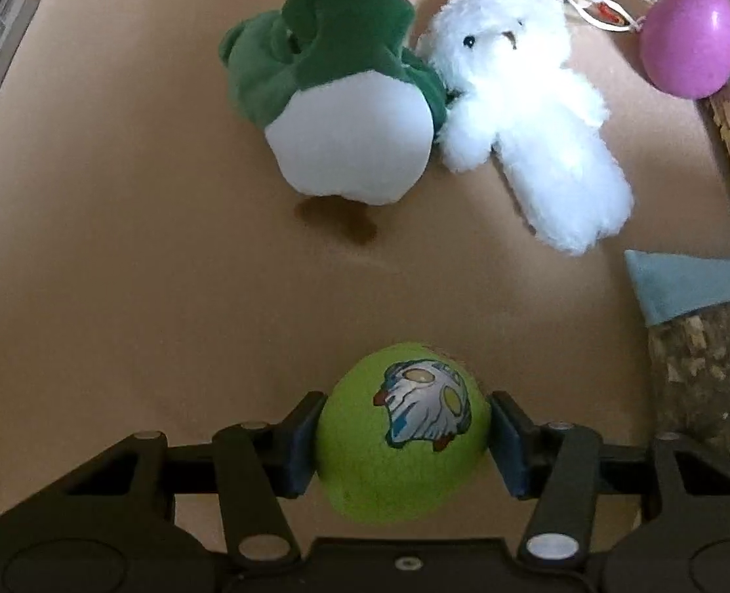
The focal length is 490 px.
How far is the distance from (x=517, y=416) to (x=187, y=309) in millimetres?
124

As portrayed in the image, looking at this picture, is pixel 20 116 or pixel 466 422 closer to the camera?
pixel 466 422

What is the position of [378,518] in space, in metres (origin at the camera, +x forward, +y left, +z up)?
(0.114, -0.003, -0.056)

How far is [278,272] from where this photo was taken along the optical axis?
6.75 inches

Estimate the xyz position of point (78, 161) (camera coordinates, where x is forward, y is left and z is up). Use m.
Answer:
(0.199, 0.140, 0.065)

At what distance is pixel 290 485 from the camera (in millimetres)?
99

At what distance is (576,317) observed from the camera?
152mm

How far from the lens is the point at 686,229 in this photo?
0.152 metres

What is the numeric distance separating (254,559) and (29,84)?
0.955 feet

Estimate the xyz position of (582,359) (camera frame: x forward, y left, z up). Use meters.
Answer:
(0.149, -0.071, -0.021)

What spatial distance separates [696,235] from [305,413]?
152 millimetres

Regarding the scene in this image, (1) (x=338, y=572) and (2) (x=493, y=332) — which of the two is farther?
(2) (x=493, y=332)

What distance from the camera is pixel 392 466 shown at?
10.8 centimetres

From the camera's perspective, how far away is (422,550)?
0.197 feet

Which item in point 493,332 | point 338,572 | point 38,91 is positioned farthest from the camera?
point 38,91

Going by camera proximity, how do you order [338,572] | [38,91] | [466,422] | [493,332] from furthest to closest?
[38,91], [493,332], [466,422], [338,572]

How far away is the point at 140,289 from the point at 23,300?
0.248 feet

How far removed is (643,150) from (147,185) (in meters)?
0.201

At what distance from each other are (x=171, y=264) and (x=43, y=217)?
87 mm

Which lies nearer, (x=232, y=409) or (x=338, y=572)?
(x=338, y=572)

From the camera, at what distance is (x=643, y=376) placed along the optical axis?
14.4 centimetres

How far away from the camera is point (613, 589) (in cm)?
4.7

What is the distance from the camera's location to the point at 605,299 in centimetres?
15.1
